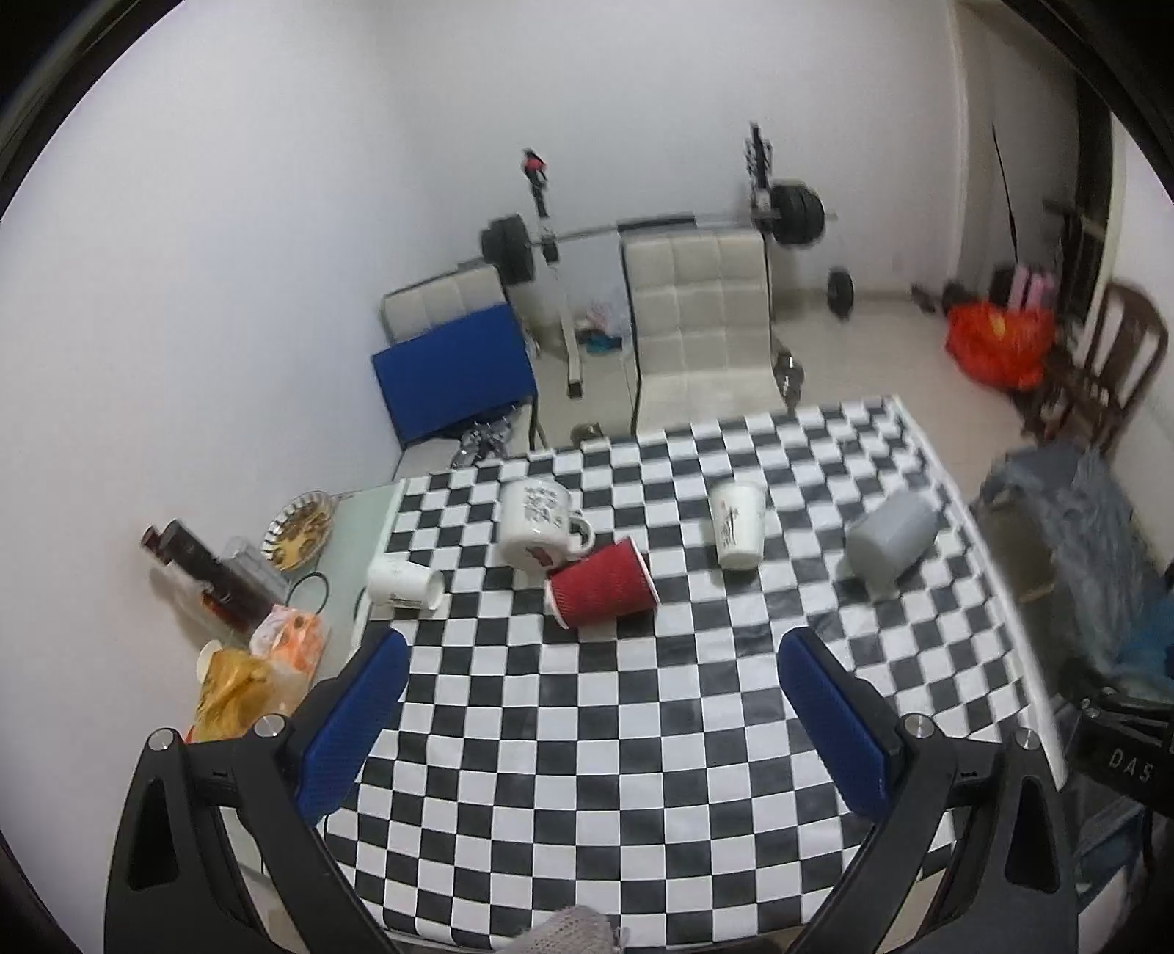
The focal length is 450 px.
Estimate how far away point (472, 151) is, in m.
1.578
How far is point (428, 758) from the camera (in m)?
0.438
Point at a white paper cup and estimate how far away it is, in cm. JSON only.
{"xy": [738, 525], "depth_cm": 50.4}
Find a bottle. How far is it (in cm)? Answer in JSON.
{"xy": [206, 573], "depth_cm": 45.4}
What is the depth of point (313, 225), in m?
0.857
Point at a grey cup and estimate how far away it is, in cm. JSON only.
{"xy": [892, 544], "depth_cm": 42.6}
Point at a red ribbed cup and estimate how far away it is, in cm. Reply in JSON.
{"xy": [602, 585], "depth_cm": 47.5}
